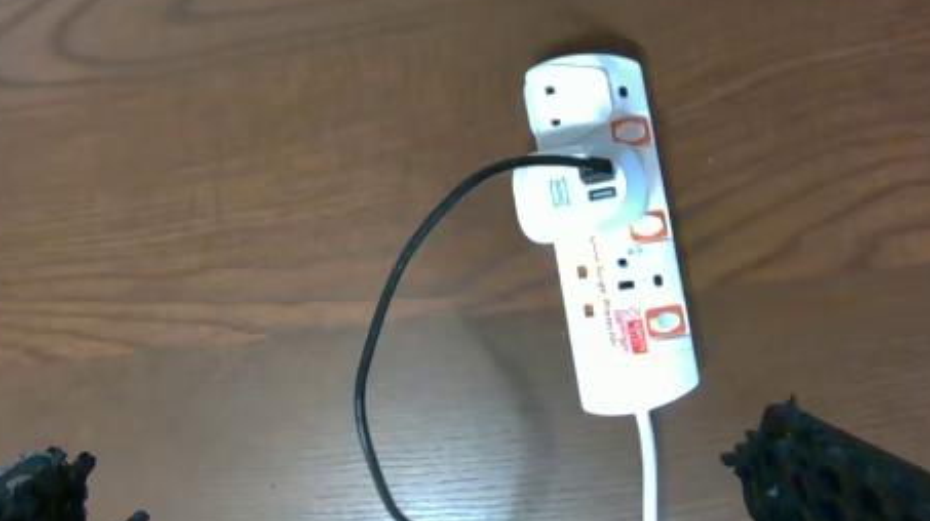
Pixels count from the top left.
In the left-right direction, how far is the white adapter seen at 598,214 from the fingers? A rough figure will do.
About 11 cm right, I think.

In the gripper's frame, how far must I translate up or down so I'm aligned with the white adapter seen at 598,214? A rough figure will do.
Move 6 cm down.

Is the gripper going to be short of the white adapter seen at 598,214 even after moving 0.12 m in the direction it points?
yes

